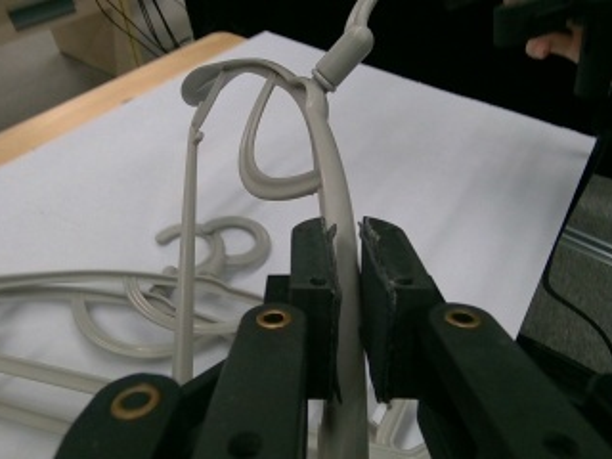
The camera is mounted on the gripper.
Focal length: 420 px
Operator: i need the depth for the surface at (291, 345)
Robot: 6.5 cm
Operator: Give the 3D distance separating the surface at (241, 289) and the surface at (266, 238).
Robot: 5.7 cm
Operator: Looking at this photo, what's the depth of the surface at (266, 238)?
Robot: 36.7 cm
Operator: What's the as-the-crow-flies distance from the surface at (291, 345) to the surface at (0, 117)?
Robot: 188.8 cm
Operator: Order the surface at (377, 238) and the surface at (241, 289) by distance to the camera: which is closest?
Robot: The surface at (377, 238)
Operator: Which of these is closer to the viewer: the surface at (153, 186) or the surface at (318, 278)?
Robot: The surface at (318, 278)
